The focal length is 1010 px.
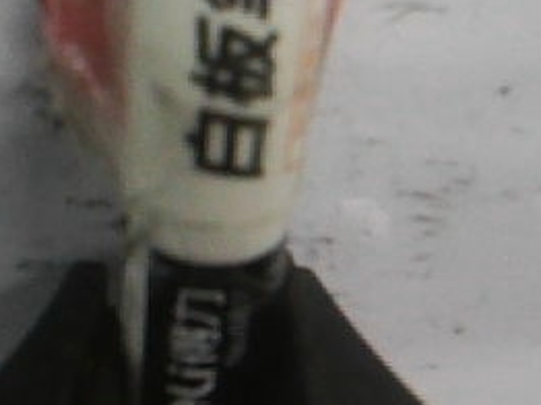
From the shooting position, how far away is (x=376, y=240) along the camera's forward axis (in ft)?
0.41

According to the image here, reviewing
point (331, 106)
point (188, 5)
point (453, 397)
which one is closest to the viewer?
point (188, 5)

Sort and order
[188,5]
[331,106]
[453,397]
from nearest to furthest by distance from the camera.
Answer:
[188,5] → [331,106] → [453,397]

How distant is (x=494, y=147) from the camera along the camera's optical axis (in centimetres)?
11.7

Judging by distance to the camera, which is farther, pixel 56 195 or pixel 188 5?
pixel 56 195

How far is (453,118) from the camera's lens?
11.4cm

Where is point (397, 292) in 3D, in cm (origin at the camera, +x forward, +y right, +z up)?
(12.9, 1.6, -1.1)

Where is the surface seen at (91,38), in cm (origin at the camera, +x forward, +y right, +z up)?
(9.3, -1.7, 1.5)

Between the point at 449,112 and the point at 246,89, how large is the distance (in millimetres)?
35

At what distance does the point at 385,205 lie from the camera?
12.1cm

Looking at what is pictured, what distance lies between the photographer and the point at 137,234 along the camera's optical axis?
0.10 metres

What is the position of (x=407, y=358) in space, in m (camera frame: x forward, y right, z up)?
(0.136, 0.018, -0.020)

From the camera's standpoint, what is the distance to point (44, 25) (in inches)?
3.88

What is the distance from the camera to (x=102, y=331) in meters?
0.11

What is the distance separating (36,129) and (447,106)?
4.6 centimetres

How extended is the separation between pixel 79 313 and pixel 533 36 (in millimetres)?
56

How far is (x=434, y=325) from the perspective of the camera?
13.3 centimetres

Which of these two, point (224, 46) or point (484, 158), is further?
point (484, 158)

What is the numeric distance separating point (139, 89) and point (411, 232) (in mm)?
47

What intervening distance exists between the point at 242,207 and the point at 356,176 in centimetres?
2.7

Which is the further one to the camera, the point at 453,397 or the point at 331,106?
the point at 453,397

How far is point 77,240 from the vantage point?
0.12 m
